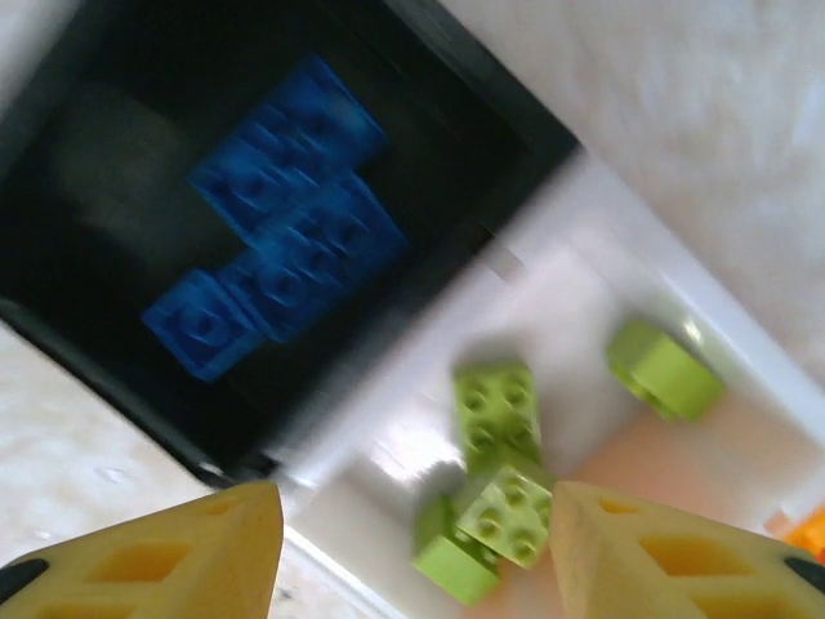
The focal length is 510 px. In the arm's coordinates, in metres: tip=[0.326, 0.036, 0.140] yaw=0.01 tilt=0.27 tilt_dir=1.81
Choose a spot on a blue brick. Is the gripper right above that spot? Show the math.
Blue brick: pixel (196, 319)
Going straight down, the gripper lands at: (432, 344)
Error right in the image ≈ -0.091 m
Error up in the image ≈ 0.015 m
Image right, in the arm's axes = (cos(yaw), sin(yaw)) = (cos(0.01), sin(0.01)) = (1.000, 0.010)
Image up, in the arm's axes = (-sin(yaw), cos(yaw)) = (-0.010, 1.000)
Move = error right × image right + error up × image up = -0.091 × (1.000, 0.010) + 0.015 × (-0.010, 1.000) = (-0.091, 0.014) m
New position = tip + move = (0.326, 0.036) + (-0.091, 0.014) = (0.235, 0.050) m
Length of the move = √((-0.091)² + 0.014²) = 0.092 m
Lined up (within 0.02 m)? 0.092 ≥ 0.02, so no
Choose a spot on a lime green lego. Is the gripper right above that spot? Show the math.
Lime green lego: pixel (660, 373)
Going straight down, the gripper lands at: (432, 344)
Error right in the image ≈ 0.084 m
Error up in the image ≈ -0.003 m
Image right, in the arm's axes = (cos(yaw), sin(yaw)) = (cos(0.01), sin(0.01)) = (1.000, 0.010)
Image up, in the arm's axes = (-sin(yaw), cos(yaw)) = (-0.010, 1.000)
Move = error right × image right + error up × image up = 0.084 × (1.000, 0.010) + (-0.003) × (-0.010, 1.000) = (0.084, -0.002) m
New position = tip + move = (0.326, 0.036) + (0.084, -0.002) = (0.410, 0.034) m
Length of the move = √(0.084² + (-0.002)²) = 0.084 m
Lined up (within 0.02 m)? 0.084 ≥ 0.02, so no
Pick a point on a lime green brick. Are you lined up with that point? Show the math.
Lime green brick: pixel (505, 499)
Going straight down, the gripper lands at: (432, 344)
Error right in the image ≈ 0.028 m
Error up in the image ≈ -0.048 m
Image right, in the arm's axes = (cos(yaw), sin(yaw)) = (cos(0.01), sin(0.01)) = (1.000, 0.010)
Image up, in the arm's axes = (-sin(yaw), cos(yaw)) = (-0.010, 1.000)
Move = error right × image right + error up × image up = 0.028 × (1.000, 0.010) + (-0.048) × (-0.010, 1.000) = (0.028, -0.048) m
New position = tip + move = (0.326, 0.036) + (0.028, -0.048) = (0.354, -0.012) m
Length of the move = √(0.028² + (-0.048)²) = 0.056 m
Lined up (within 0.02 m)? 0.056 ≥ 0.02, so no
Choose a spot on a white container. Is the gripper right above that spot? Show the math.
White container: pixel (585, 261)
Going straight down, the gripper lands at: (432, 344)
Error right in the image ≈ 0.062 m
Error up in the image ≈ 0.035 m
Image right, in the arm's axes = (cos(yaw), sin(yaw)) = (cos(0.01), sin(0.01)) = (1.000, 0.010)
Image up, in the arm's axes = (-sin(yaw), cos(yaw)) = (-0.010, 1.000)
Move = error right × image right + error up × image up = 0.062 × (1.000, 0.010) + 0.035 × (-0.010, 1.000) = (0.062, 0.036) m
New position = tip + move = (0.326, 0.036) + (0.062, 0.036) = (0.388, 0.072) m
Length of the move = √(0.062² + 0.036²) = 0.072 m
Lined up (within 0.02 m)? 0.072 ≥ 0.02, so no
